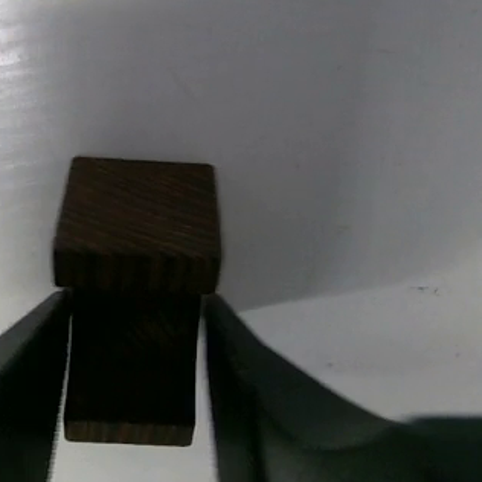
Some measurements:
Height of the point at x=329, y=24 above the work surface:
0.0 centimeters.
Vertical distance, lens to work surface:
10.5 centimeters.
